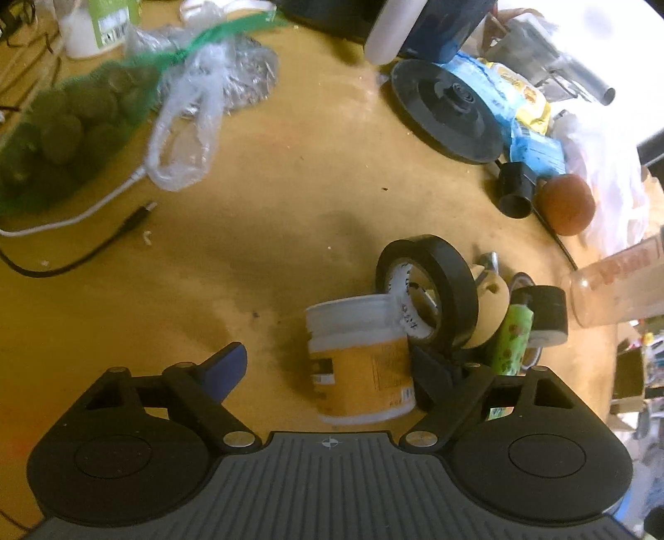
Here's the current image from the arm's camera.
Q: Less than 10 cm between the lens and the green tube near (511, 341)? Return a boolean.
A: false
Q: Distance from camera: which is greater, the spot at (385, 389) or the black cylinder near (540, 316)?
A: black cylinder near (540, 316)
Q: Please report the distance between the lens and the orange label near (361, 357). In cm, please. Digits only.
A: 14.0
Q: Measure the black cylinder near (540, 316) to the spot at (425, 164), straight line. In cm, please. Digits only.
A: 16.6
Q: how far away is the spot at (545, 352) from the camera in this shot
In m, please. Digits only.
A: 0.258
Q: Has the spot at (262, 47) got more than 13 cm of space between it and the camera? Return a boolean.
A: true
